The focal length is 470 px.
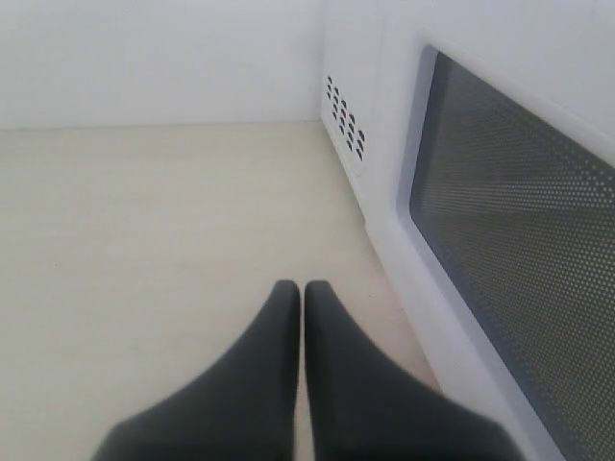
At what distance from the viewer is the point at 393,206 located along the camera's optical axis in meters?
0.377

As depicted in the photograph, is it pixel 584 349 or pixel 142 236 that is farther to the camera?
pixel 142 236

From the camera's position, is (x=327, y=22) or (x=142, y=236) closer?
(x=142, y=236)

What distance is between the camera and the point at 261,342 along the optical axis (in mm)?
83

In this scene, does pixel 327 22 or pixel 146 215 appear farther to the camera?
pixel 327 22

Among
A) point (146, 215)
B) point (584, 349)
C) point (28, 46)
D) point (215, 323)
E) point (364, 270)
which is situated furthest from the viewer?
point (28, 46)

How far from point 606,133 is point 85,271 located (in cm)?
38.9

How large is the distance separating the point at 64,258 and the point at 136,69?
28.8 centimetres

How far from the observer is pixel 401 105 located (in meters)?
0.339

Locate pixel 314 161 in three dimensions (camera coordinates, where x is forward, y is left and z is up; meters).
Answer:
(0.588, -0.011, 0.059)

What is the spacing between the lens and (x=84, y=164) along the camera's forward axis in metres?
0.566

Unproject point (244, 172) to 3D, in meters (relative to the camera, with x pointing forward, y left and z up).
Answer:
(0.560, 0.073, 0.044)

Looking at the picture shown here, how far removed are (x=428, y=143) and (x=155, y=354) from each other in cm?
24.0

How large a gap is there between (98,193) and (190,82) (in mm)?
200

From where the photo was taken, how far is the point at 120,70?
0.603 metres

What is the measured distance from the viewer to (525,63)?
0.650 feet

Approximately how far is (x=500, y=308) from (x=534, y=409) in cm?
4.9

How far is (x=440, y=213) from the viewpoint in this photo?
311 millimetres

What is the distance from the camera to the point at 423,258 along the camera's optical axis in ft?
1.073

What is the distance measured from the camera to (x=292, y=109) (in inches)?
26.27

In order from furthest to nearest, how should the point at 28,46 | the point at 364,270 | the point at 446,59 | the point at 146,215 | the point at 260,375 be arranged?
1. the point at 28,46
2. the point at 146,215
3. the point at 364,270
4. the point at 446,59
5. the point at 260,375

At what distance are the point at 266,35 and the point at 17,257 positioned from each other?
38.0 cm

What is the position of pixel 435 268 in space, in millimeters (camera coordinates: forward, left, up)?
(316, -87, -39)
